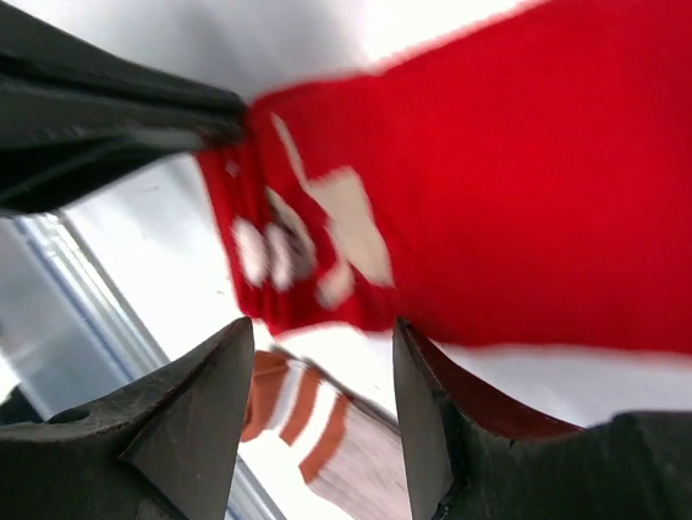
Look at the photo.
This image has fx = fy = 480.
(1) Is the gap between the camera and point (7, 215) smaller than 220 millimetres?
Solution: yes
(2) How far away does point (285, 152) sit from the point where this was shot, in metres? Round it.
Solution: Roughly 0.16 metres from the viewpoint.
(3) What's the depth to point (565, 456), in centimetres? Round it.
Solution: Somewhere near 4 centimetres.
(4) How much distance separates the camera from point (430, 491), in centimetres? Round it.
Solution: The camera is 9 centimetres from point (430, 491).
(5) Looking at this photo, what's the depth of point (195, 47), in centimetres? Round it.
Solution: Point (195, 47) sits about 17 centimetres away.
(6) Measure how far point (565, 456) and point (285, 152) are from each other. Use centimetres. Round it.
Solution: Best guess: 13 centimetres.
